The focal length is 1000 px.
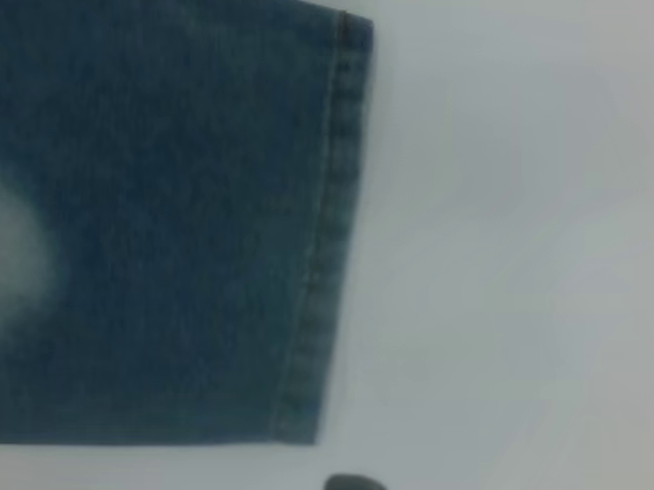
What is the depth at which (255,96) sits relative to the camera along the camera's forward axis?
0.437 metres

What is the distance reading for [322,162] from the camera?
42.7 cm

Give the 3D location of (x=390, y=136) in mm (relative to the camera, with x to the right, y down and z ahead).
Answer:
(27, -46, 430)

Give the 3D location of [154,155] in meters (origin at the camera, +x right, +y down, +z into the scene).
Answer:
(-0.075, -0.039, 0.433)

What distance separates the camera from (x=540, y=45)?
17.25 inches

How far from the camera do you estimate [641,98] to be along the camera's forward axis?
0.428 metres

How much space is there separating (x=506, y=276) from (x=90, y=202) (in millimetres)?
177

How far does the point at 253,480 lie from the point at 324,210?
0.377 ft

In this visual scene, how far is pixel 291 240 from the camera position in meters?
0.417

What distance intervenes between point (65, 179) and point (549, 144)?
20.5cm

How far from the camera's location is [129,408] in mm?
400

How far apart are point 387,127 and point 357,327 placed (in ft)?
0.289

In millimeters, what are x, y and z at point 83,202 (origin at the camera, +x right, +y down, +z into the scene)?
(-105, -19, 429)

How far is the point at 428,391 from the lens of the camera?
1.298 feet

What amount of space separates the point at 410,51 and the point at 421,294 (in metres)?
0.109

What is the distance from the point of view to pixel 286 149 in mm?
429

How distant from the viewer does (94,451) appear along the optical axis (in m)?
0.396

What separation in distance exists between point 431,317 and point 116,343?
0.129 metres
